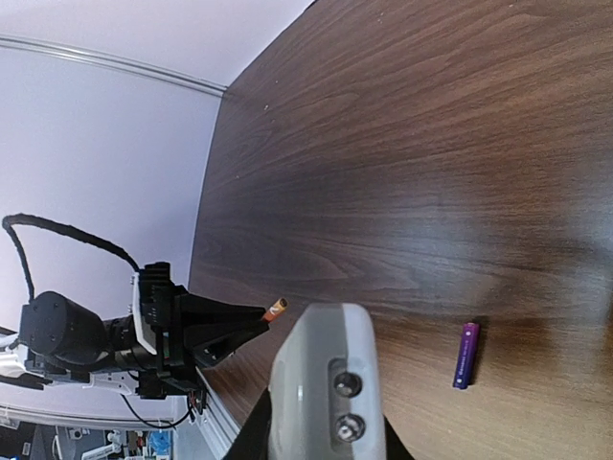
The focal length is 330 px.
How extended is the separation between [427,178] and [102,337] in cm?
31.2

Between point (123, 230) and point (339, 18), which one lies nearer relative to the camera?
point (339, 18)

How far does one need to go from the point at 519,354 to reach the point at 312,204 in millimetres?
261

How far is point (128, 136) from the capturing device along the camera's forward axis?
0.761 meters

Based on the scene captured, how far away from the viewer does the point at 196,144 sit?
866 mm

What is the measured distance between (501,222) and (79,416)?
1064 mm

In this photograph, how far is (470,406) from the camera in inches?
6.69

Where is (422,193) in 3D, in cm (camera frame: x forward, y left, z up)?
(23.7, -8.5, 2.7)

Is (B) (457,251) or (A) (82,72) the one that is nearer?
(B) (457,251)

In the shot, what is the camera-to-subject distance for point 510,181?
0.579 ft

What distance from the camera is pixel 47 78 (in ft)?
2.018

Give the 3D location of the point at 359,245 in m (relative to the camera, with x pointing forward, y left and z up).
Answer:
(0.288, -0.043, -0.016)

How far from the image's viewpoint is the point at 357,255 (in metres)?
0.289

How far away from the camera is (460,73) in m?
0.217

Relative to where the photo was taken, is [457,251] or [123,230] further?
[123,230]

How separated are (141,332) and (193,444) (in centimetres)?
61.0

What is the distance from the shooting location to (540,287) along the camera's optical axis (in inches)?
5.94
